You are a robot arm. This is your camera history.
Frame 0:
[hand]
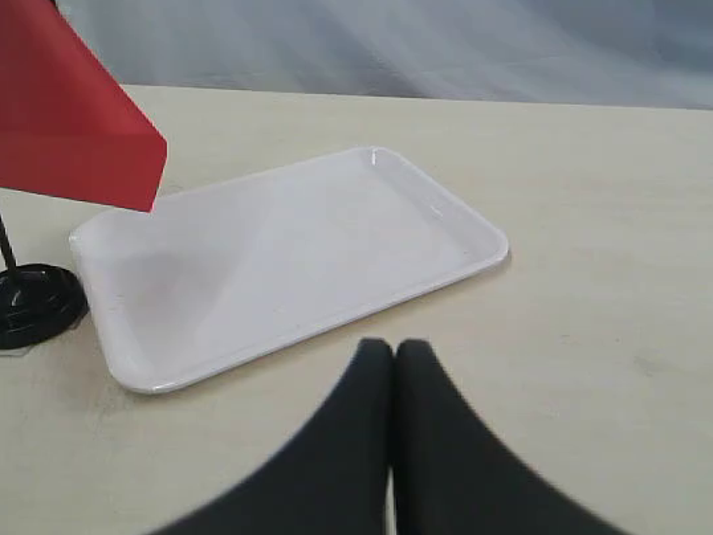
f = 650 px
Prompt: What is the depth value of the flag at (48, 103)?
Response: About 33.8 centimeters

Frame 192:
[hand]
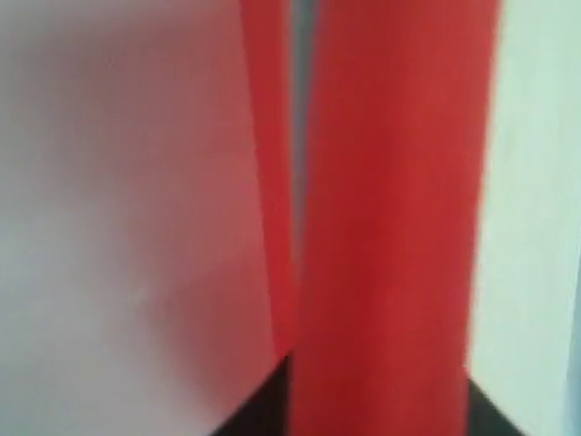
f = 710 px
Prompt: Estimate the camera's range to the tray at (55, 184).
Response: About 13.2 centimeters

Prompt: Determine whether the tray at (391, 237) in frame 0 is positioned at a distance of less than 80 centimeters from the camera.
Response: Yes

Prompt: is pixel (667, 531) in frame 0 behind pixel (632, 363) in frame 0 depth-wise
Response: No

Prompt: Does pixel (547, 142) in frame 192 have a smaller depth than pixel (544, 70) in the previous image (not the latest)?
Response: Yes

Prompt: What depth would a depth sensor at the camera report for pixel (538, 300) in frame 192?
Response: About 35.4 centimeters

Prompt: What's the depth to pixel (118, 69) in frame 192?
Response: About 13.6 centimeters

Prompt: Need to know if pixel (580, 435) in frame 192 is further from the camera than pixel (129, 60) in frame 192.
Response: Yes

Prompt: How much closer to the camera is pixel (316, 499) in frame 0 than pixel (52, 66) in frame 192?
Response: 5.8 centimeters

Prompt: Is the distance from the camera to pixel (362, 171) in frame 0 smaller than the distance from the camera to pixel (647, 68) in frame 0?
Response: Yes

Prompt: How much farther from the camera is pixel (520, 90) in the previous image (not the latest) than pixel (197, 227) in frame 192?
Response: 103.4 centimeters

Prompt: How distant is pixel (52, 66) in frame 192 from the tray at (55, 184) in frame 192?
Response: About 2.1 centimeters

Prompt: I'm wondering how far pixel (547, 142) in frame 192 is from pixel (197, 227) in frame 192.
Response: About 21.3 centimeters

